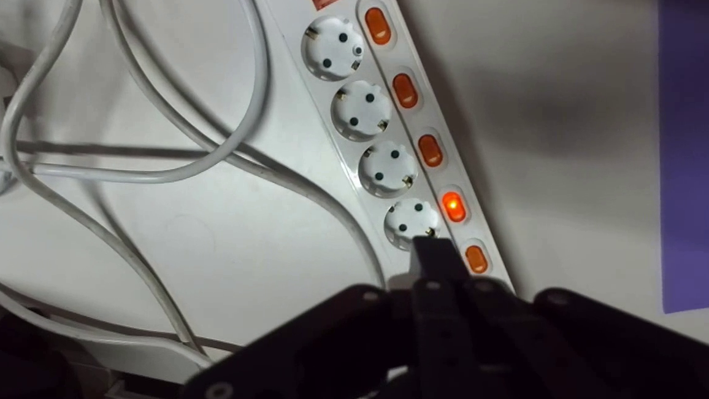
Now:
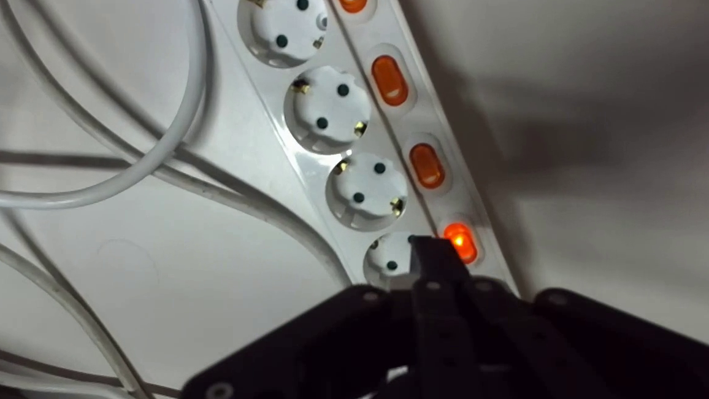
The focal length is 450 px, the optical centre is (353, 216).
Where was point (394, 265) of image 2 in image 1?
[404, 227]
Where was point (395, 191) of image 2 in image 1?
[406, 170]
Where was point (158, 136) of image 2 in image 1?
[225, 133]
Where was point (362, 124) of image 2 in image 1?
[382, 122]
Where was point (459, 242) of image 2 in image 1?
[453, 205]
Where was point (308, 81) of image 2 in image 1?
[345, 91]
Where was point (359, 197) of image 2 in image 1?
[379, 176]
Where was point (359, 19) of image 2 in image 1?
[385, 49]
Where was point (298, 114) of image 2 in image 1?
[337, 115]
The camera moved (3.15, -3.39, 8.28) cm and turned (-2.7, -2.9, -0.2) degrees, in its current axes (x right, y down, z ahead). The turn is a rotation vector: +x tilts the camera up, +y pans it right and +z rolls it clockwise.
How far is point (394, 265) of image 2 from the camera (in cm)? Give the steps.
In image 1: (404, 227)
Lens distortion: small
With the camera's turn undone = (404, 227) rotated by (2.7, 2.9, 0.2) degrees = (427, 206)
Shift in y = 206 - 265 = -59 px
Pixels from centre = 206 - 216 = -10 px
Depth = (focal length * move down - pixels from centre * move ahead) / shift = (450 * (-3.39) - (-10) * 8.28) / (-59) = (-1525.5 - (-82.8)) / (-59) = -1442.7 / (-59) = 24.5 cm
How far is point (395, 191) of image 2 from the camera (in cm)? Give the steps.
In image 1: (406, 170)
Lens distortion: small
With the camera's turn undone = (406, 170) rotated by (2.7, 2.9, 0.2) degrees = (430, 148)
Shift in y = 148 - 191 = -43 px
Pixels from centre = 148 - 216 = -68 px
Depth = (focal length * move down - pixels from centre * move ahead) / shift = (450 * (-3.39) - (-68) * 8.28) / (-43) = (-1525.5 - (-563.04)) / (-43) = -962.46 / (-43) = 22.4 cm
